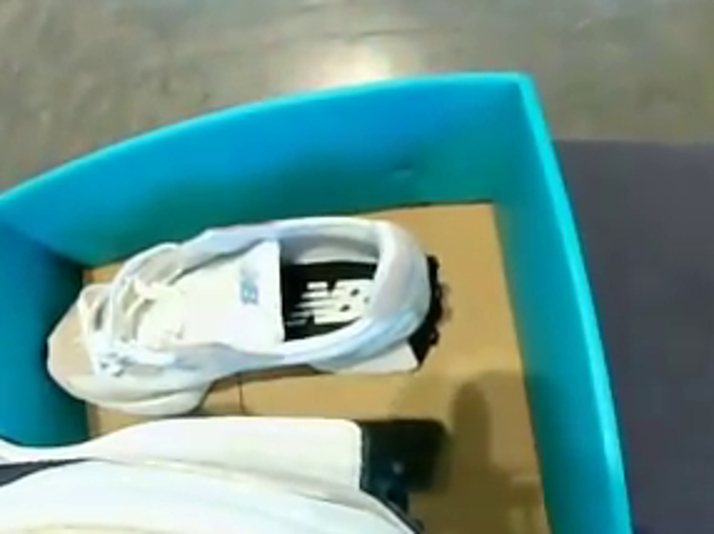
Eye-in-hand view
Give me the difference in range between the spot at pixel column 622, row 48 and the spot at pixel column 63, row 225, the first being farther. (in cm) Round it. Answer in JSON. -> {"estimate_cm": 108}
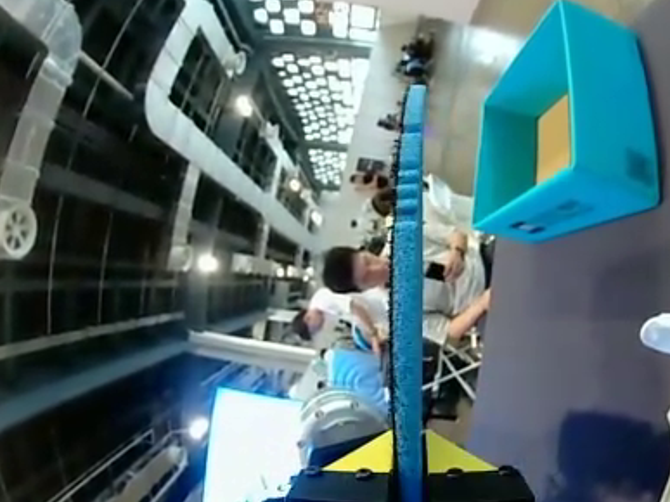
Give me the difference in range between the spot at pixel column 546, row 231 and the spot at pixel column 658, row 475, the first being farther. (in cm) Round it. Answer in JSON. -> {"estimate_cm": 34}
